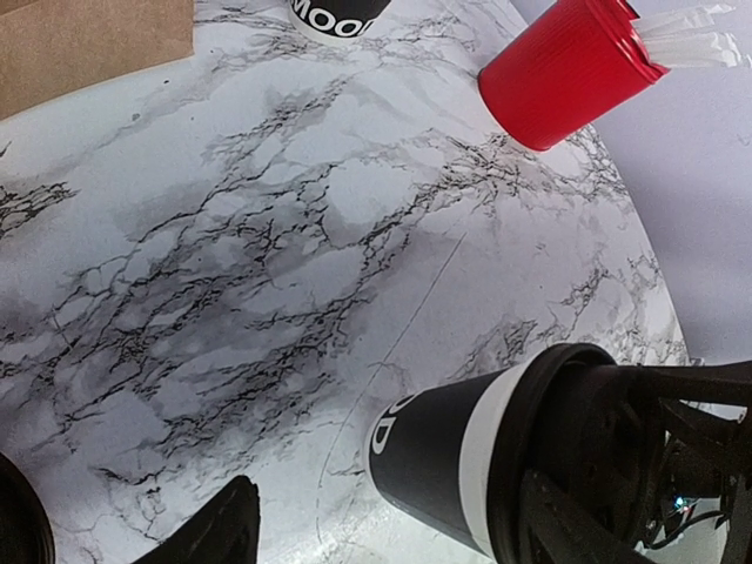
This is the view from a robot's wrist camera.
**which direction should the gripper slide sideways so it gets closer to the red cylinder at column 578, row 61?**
right

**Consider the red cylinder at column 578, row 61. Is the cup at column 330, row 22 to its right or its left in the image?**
left

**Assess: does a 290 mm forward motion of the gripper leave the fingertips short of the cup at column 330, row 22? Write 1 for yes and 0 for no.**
0

